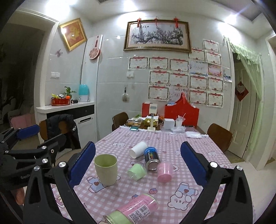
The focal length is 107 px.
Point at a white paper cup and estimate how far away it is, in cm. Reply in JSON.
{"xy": [138, 149], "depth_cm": 51.0}
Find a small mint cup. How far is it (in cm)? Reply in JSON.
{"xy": [137, 171], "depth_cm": 34.5}
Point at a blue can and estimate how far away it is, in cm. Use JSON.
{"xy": [151, 158], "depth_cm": 41.2}
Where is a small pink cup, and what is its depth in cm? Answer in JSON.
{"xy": [165, 171], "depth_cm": 33.9}
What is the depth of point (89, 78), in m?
1.59
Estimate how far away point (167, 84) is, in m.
1.34
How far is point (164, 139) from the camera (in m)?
0.76
